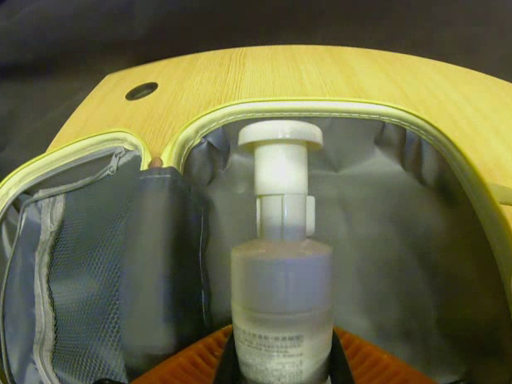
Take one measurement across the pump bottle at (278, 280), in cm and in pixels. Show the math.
True span ≈ 4.1 cm
Endpoints: (232, 281), (332, 280)
Span in pixels = √((332 - 232)² + (281 - 280)²) = 100 px
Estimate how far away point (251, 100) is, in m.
0.190
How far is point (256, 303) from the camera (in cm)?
10.0
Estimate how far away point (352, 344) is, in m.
0.115
